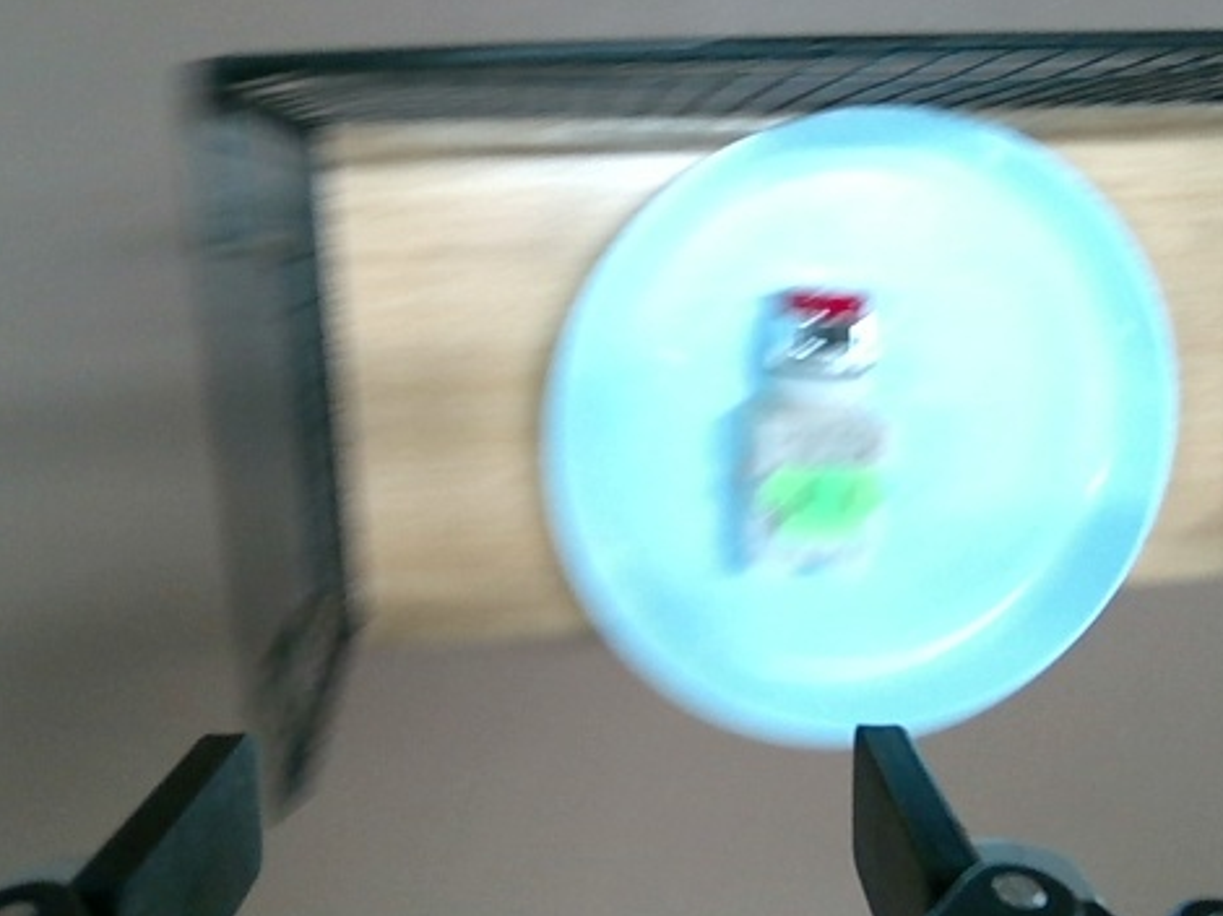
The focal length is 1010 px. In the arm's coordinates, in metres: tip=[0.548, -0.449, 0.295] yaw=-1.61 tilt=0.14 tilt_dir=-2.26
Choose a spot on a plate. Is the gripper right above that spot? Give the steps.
Plate: pixel (1023, 396)
Going straight down, the gripper lands at: (535, 481)
Error right in the image ≈ 0.156 m
Error up in the image ≈ 0.023 m
Image right, in the arm's axes = (cos(yaw), sin(yaw)) = (cos(-1.61), sin(-1.61)) = (-0.039, -0.999)
Image up, in the arm's axes = (-sin(yaw), cos(yaw)) = (0.999, -0.039)
Move = error right × image right + error up × image up = 0.156 × (-0.039, -0.999) + 0.023 × (0.999, -0.039) = (0.017, -0.157) m
Goal = tip + move = (0.548, -0.449) + (0.017, -0.157) = (0.565, -0.606) m
Length of the move = √(0.017² + (-0.157)²) = 0.158 m
Lined up (within 0.02 m)? 0.158 ≥ 0.02, so no
